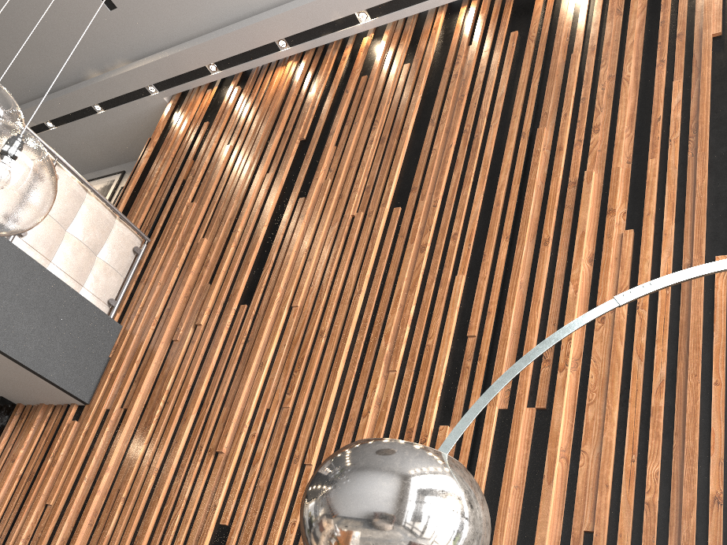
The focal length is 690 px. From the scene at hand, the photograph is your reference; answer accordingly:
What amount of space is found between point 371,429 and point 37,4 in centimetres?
516

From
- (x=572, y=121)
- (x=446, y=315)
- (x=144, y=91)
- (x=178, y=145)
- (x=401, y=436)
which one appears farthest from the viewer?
(x=144, y=91)

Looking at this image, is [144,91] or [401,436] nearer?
[401,436]

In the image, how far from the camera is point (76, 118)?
23.3 ft

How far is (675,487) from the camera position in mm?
2429

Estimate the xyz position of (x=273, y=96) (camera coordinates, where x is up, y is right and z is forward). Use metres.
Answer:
(1.35, -0.70, 5.69)

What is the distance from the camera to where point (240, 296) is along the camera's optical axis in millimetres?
4360

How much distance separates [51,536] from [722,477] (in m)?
3.54

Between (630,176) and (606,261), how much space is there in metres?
0.53

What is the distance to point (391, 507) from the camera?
97cm

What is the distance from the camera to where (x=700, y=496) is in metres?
2.38

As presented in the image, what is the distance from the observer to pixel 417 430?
312cm

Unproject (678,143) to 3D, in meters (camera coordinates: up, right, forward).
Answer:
(0.60, 1.50, 3.42)

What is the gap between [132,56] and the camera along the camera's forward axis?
654cm

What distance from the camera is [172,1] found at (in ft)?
19.6

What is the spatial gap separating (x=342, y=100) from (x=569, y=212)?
216 centimetres

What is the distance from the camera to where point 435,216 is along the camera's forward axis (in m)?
3.93

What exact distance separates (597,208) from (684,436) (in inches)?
50.5

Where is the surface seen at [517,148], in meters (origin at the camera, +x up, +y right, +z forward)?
(0.67, 0.85, 3.98)

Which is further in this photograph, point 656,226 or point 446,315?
point 446,315

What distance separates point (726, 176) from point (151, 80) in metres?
4.91

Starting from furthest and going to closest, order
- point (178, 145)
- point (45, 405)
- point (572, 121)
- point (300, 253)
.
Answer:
1. point (178, 145)
2. point (45, 405)
3. point (300, 253)
4. point (572, 121)

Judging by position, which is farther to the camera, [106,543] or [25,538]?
[25,538]
